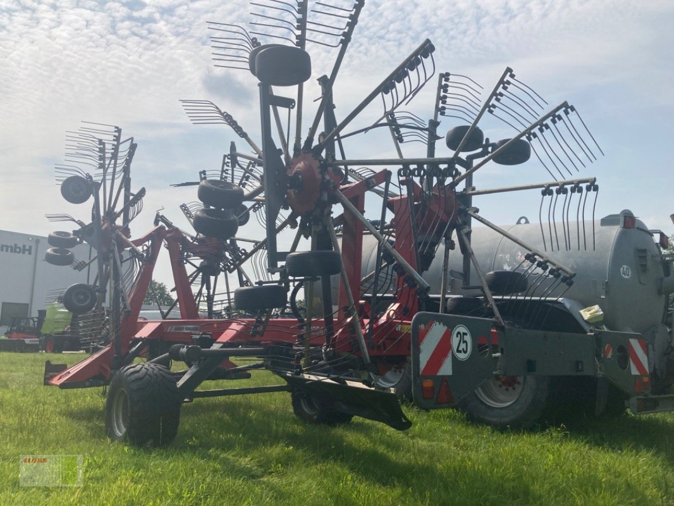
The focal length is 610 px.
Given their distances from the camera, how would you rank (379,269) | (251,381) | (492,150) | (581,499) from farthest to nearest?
(251,381), (492,150), (379,269), (581,499)

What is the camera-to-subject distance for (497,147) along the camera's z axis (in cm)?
605

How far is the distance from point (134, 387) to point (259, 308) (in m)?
1.19

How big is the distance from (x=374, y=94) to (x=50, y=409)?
17.0 feet

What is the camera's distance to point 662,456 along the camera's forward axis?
16.5ft

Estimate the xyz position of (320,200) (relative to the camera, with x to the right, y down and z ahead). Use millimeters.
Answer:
(-137, -445, 5219)

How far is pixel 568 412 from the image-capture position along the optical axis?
6.93m

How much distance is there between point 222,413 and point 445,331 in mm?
3850

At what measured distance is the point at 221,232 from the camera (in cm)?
627

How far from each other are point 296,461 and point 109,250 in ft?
15.9

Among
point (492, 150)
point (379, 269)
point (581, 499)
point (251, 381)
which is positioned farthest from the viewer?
point (251, 381)

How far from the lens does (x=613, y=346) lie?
5.05 meters

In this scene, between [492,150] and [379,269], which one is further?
[492,150]

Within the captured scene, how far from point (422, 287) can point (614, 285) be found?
3155 millimetres

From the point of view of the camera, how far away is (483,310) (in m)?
6.79

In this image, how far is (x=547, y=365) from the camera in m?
4.54

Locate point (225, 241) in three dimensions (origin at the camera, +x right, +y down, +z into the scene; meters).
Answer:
(-1.38, -0.14, 7.59)

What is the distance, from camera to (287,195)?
17.8ft

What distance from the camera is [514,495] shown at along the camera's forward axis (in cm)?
394

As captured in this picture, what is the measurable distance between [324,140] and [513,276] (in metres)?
2.52

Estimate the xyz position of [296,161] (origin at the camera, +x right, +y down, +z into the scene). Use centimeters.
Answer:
(-36, -81, 541)

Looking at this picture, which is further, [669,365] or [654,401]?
[669,365]

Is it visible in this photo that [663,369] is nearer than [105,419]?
No
